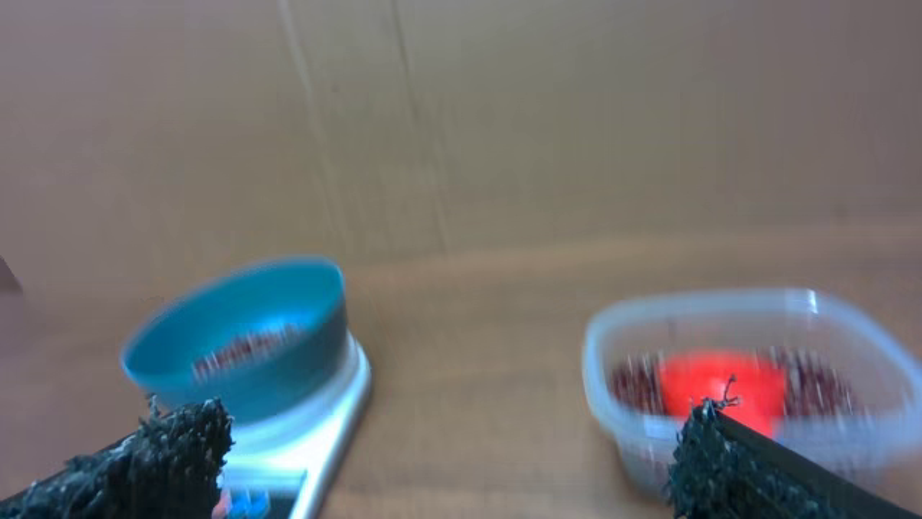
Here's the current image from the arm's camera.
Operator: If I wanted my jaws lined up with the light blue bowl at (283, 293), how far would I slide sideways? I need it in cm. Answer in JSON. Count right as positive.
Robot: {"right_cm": -16.7}
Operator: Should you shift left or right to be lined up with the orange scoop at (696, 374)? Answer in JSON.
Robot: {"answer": "right"}
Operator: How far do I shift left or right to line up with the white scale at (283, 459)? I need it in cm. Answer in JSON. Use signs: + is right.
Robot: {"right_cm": -12.3}
